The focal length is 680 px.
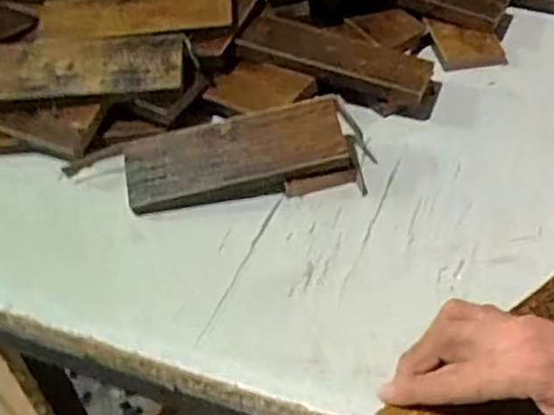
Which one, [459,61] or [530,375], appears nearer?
[530,375]

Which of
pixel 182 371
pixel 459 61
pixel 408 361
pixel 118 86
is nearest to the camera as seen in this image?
pixel 408 361

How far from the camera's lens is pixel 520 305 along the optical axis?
438 millimetres

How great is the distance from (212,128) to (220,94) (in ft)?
0.222

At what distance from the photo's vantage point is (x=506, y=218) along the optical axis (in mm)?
515

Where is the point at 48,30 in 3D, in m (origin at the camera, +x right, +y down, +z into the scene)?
(-0.213, -0.165, 0.635)

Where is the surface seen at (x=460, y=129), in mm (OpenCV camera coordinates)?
(164, -69, 600)

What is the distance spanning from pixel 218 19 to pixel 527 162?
303mm

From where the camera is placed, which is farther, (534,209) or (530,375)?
(534,209)

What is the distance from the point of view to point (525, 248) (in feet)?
1.615

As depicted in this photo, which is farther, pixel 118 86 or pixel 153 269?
pixel 118 86

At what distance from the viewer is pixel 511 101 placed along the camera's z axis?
2.029 ft

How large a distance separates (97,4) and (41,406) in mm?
440

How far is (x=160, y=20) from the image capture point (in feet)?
2.051

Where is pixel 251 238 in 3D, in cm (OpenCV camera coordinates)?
(-1.9, 2.4, 51.4)

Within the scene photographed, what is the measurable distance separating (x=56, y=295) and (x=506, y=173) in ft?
1.196

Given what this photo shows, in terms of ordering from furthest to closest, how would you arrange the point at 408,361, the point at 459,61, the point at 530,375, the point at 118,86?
the point at 459,61 > the point at 118,86 > the point at 408,361 > the point at 530,375

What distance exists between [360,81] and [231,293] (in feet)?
0.751

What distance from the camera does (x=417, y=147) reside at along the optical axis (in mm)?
584

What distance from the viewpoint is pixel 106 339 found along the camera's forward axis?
0.463m

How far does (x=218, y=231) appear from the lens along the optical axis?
1.717 feet

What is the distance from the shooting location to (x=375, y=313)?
1.504 ft

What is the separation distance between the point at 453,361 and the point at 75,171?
0.351m
